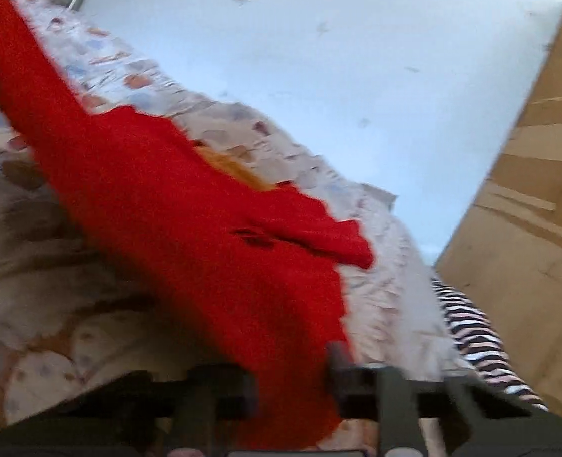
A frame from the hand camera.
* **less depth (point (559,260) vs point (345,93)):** point (559,260)
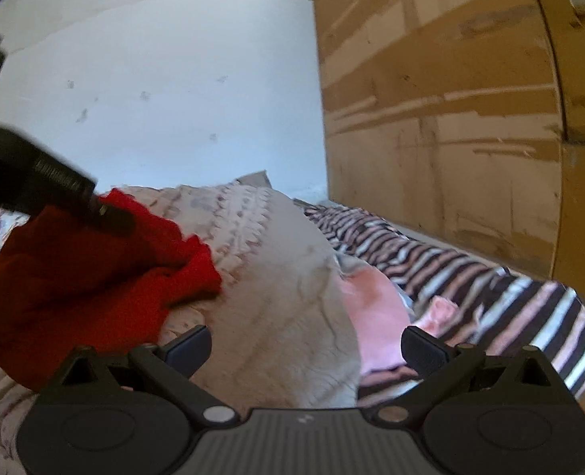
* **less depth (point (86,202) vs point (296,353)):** point (86,202)
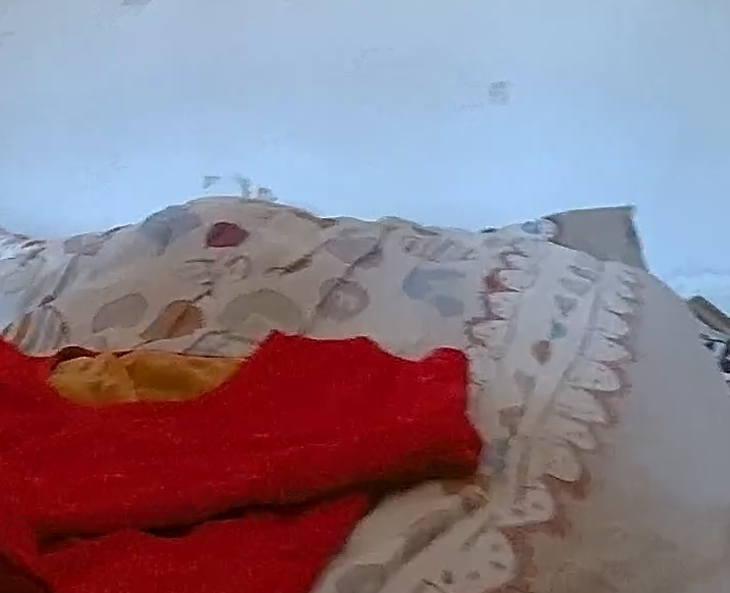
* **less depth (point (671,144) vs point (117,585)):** point (117,585)
